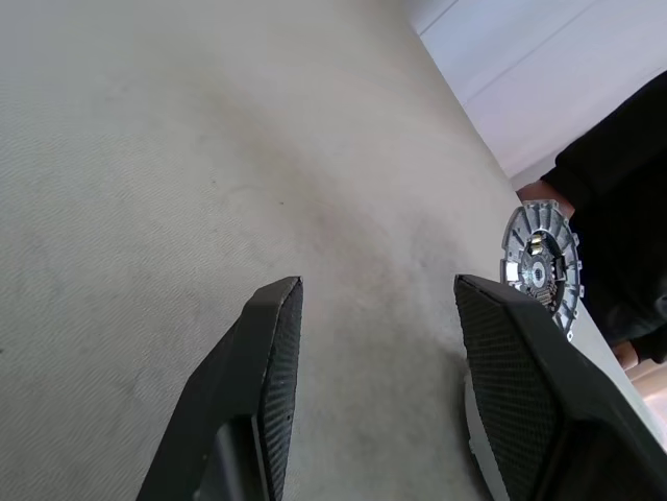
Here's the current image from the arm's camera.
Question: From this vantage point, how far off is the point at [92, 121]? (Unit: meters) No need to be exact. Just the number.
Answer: 0.13

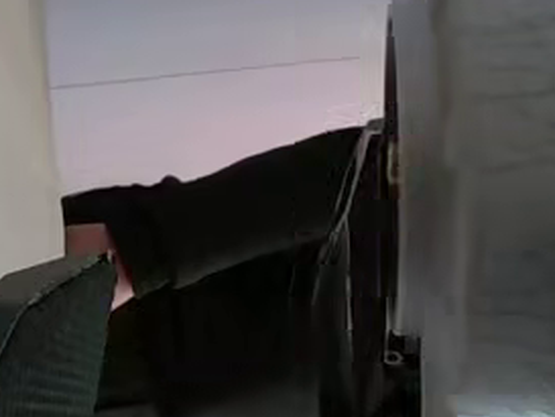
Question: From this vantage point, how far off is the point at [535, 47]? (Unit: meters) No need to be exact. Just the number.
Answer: 0.10

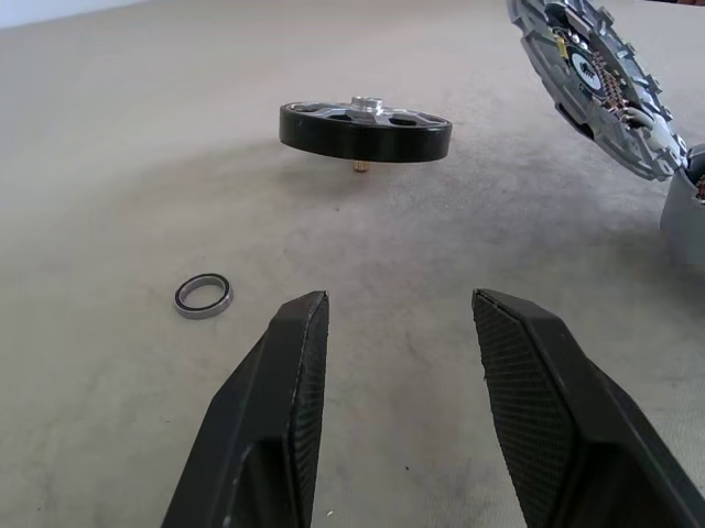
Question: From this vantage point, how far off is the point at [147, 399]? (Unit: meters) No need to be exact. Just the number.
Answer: 0.12

